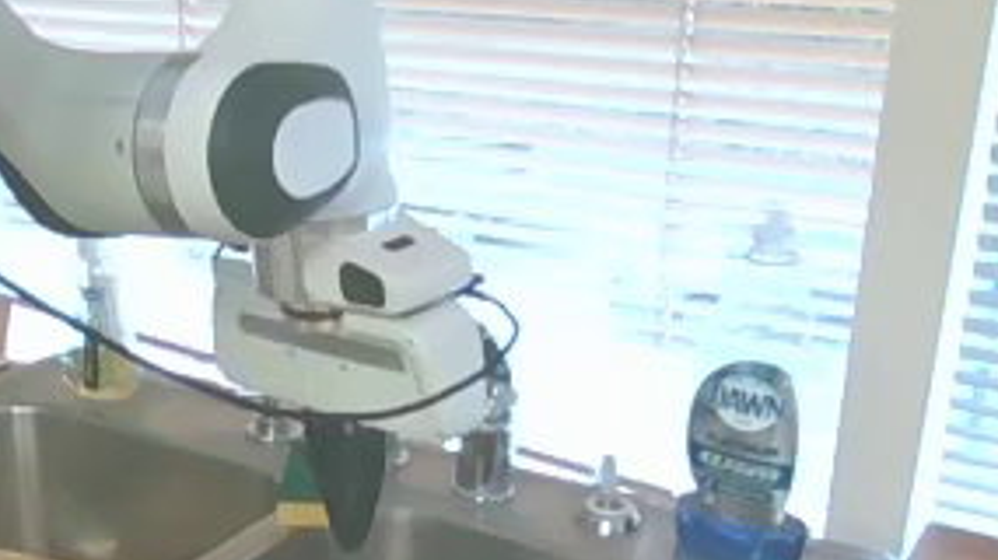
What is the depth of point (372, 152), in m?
0.737
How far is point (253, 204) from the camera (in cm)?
65.2
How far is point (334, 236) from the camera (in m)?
0.740
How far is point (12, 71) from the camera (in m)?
0.665
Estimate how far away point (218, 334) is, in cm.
86.0
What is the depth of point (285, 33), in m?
0.675
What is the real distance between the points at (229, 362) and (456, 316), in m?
0.177
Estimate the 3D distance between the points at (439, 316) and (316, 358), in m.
0.091
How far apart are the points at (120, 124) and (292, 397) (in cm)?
22.0
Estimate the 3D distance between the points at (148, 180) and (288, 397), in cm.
20.5
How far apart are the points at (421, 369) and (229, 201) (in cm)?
14.6
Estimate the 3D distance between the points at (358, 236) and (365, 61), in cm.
9.0
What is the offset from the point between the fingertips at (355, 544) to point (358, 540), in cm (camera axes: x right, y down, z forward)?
0.2, -0.3, -1.1
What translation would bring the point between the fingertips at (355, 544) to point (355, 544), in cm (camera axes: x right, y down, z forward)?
0.0, -0.1, -1.2
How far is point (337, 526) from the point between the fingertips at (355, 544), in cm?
2.1
